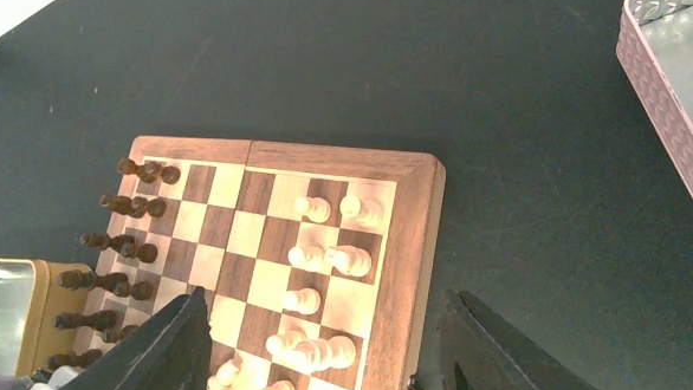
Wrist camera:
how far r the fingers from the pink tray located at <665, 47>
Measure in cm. 26.8 cm
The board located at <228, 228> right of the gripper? no
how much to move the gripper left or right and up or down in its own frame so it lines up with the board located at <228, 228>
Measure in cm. left: 6.7 cm, then down: 12.5 cm
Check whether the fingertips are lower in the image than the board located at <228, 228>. yes
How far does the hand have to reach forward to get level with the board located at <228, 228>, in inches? 8.4 in
